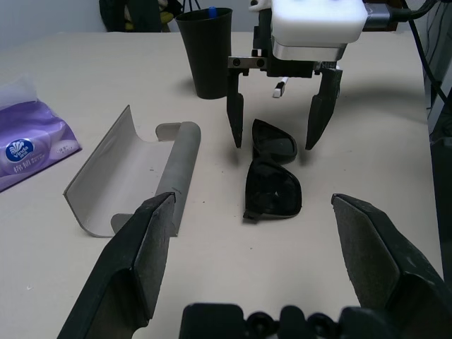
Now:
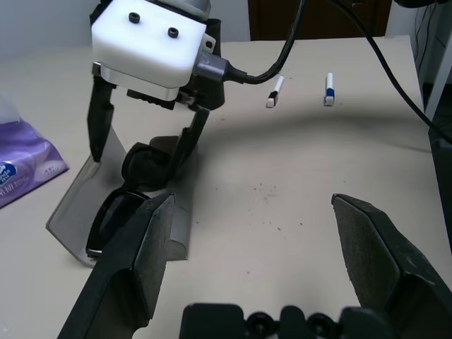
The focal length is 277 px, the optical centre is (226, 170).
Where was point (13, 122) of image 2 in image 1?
[30, 102]
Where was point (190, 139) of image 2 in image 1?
moved
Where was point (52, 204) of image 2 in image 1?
[66, 181]
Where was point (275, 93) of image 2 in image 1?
[282, 84]
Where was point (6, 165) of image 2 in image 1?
[24, 142]
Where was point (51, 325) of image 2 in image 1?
[65, 287]
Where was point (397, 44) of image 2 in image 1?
[407, 38]
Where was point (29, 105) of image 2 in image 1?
[44, 87]
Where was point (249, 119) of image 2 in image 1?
[256, 109]
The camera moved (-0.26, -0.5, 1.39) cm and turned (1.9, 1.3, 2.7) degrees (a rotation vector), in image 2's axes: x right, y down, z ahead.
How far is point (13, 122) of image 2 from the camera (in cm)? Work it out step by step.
Match in image 1: (30, 102)
Lens distortion: small
With the camera's turn undone = (30, 102) rotated by (-1.9, -1.3, -2.7) degrees = (19, 120)
Shift in x = 19 - 13 = 6 px, too small to triangulate
Estimated depth ~ 30.9 cm
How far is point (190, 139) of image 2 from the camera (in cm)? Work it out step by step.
Match in image 1: it moved, so can't triangulate
Estimated depth ~ 25.1 cm
